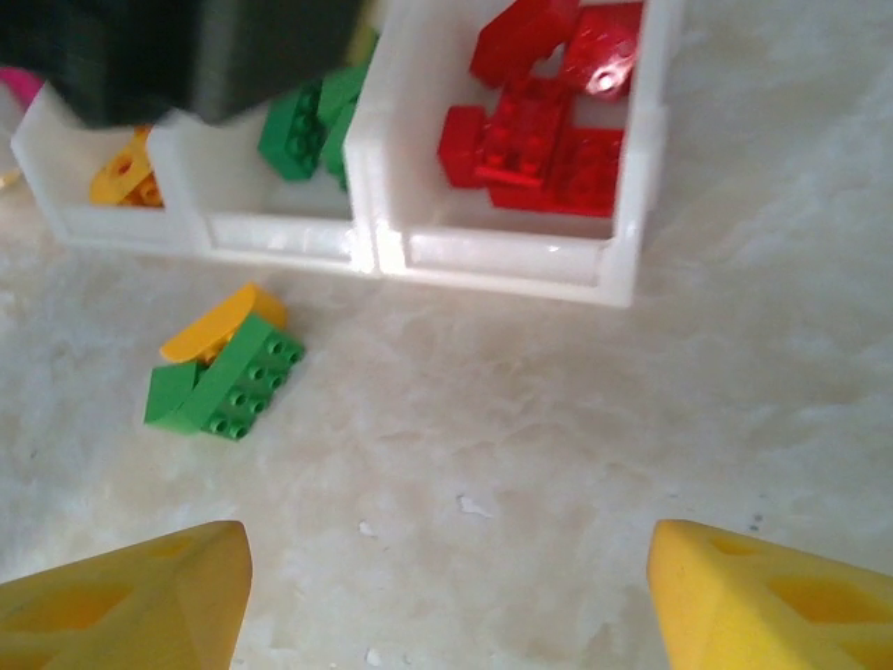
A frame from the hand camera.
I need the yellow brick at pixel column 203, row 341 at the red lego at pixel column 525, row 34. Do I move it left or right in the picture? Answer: Right
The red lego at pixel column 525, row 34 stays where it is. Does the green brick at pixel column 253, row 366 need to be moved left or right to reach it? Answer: Right
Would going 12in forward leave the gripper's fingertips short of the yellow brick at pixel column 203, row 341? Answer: No
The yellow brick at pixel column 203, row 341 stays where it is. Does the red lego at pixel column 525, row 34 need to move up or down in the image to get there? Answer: Down
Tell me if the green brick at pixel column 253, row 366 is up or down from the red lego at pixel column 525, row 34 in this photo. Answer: Down
